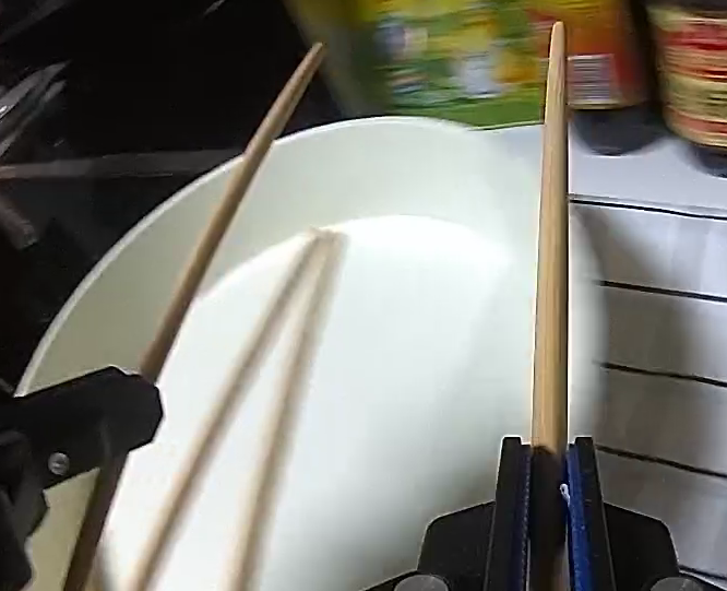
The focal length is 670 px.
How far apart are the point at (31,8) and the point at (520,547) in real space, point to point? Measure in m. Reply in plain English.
Roughly 0.655 metres in a straight line.

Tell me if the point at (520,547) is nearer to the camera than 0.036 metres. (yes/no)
No

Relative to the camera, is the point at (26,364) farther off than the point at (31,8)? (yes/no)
No

